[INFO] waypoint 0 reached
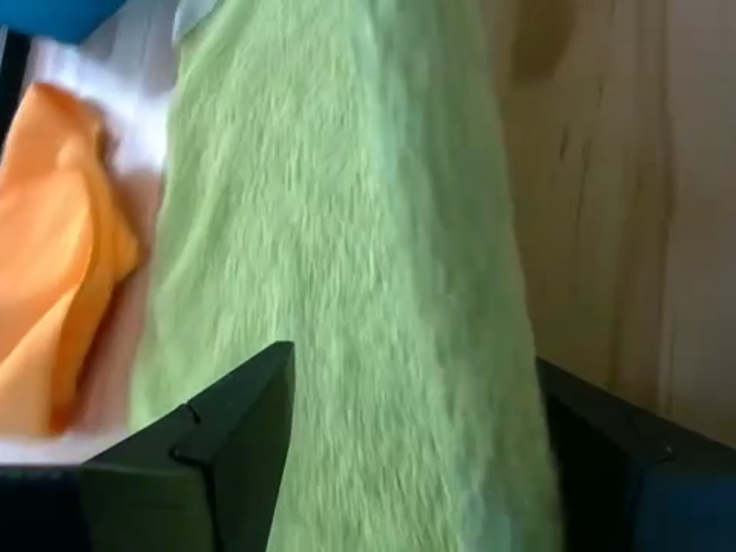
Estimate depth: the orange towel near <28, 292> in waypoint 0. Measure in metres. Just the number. 0.251
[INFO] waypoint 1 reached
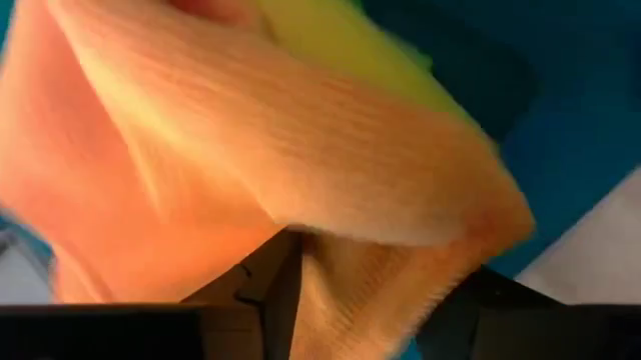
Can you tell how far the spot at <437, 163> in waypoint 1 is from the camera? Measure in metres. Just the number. 0.088
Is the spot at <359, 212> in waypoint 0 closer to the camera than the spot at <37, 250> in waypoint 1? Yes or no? Yes
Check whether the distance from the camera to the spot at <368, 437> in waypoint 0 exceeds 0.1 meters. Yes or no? Yes
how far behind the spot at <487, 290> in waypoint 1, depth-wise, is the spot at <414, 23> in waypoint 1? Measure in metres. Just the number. 0.057
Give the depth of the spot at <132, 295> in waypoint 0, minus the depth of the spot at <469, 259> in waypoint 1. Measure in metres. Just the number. 0.173
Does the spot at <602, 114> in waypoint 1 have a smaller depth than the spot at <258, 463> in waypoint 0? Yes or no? No
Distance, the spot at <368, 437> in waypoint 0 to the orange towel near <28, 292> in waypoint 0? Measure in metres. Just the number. 0.208
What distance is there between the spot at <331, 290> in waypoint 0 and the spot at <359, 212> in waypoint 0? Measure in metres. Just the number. 0.028
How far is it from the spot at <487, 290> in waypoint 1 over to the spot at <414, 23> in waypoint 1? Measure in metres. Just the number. 0.098
